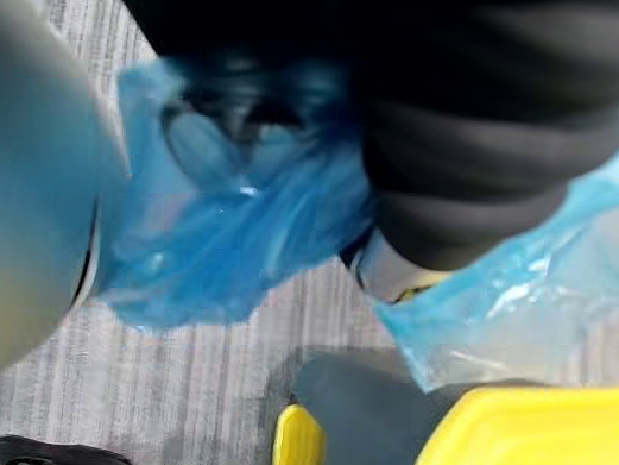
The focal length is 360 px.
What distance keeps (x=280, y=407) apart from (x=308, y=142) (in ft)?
2.002

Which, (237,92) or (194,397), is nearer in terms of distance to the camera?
(237,92)

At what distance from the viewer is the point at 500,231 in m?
0.062

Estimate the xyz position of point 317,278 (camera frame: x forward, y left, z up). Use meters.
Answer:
(0.654, -0.018, -0.085)

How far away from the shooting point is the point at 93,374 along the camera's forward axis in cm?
52.1

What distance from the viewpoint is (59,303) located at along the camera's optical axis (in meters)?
0.095

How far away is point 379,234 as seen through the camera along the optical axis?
0.264ft

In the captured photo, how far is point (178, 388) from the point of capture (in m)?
0.553

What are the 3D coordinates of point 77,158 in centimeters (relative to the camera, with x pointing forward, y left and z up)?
(8.3, 5.0, 1.6)

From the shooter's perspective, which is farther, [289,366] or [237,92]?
[289,366]

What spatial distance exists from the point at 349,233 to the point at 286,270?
0.068 feet

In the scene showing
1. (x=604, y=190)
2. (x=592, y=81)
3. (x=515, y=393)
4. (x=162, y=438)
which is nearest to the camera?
(x=592, y=81)

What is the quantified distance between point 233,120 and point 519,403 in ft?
0.952

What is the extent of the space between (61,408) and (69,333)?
103 mm

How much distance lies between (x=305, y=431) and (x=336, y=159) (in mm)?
567

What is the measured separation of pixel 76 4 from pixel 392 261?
2.301 ft

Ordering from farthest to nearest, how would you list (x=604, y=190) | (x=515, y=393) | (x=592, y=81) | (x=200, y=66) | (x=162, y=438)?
(x=162, y=438) → (x=515, y=393) → (x=604, y=190) → (x=200, y=66) → (x=592, y=81)

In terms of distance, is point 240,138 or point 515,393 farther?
point 515,393

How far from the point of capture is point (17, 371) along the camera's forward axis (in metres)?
0.494

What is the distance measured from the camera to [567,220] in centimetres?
11.1

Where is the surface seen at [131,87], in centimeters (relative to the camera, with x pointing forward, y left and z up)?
(8.0, 3.7, 3.0)

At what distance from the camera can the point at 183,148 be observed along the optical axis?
0.085 meters

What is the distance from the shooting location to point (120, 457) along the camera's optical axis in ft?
1.661
